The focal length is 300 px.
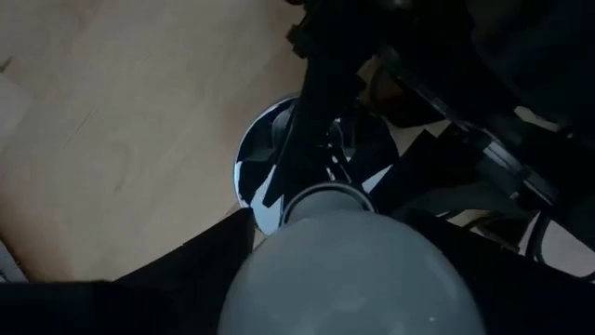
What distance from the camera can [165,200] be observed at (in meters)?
0.20

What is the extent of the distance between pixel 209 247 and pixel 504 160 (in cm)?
10.5

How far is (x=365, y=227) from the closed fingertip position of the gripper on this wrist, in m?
0.04

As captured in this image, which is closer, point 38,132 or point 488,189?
point 488,189

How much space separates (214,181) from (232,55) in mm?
78

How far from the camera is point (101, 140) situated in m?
0.18

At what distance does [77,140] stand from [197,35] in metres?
0.10

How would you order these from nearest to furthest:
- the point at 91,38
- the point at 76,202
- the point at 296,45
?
1. the point at 296,45
2. the point at 91,38
3. the point at 76,202

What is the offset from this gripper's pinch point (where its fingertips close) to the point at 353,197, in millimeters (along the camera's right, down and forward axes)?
(10, -8, 5)

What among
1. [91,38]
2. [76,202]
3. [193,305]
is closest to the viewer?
[193,305]

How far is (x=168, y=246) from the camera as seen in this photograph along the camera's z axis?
0.21 m

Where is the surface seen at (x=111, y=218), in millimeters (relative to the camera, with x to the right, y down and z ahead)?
(-126, 33, 200)

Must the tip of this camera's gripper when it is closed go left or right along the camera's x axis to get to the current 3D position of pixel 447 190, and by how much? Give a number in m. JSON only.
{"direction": "right", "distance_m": 0.048}

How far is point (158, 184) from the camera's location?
0.19 metres

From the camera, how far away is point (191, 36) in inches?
6.71

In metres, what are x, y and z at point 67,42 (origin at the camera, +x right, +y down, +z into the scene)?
(-0.132, -0.072, 0.170)

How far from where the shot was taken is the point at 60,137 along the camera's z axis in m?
0.18

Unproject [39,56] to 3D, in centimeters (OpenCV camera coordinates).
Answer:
(-15.0, -6.5, 17.2)

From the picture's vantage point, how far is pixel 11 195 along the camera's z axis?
19.4cm

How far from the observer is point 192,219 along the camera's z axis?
201 millimetres

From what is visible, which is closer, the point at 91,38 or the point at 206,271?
the point at 206,271

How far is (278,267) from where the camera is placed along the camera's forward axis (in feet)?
0.21

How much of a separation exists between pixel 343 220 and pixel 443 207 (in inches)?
2.88

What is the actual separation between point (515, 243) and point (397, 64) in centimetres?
17.2

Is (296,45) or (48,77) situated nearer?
(296,45)

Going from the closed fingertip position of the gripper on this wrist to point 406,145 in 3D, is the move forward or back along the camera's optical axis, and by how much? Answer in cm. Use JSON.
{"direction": "forward", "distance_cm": 7.4}

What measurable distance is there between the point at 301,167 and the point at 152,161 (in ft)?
0.37
